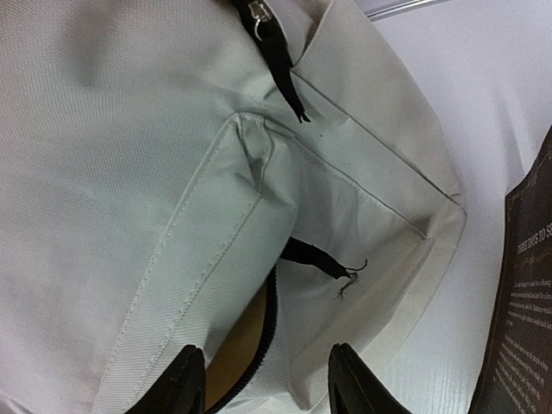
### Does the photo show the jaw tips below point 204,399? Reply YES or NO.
NO.

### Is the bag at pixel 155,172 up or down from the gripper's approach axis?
You'd move up.

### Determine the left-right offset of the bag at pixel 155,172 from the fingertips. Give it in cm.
Something like 5.3 centimetres to the left.

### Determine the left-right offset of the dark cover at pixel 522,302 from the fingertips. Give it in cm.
Something like 16.2 centimetres to the right.

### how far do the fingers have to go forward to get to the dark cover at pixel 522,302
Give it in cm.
3.4 centimetres forward.

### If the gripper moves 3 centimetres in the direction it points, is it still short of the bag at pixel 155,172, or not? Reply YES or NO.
YES

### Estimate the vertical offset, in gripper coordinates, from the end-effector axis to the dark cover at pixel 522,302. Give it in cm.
The gripper should go 2.9 centimetres down.

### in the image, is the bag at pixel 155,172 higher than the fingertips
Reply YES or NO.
YES.

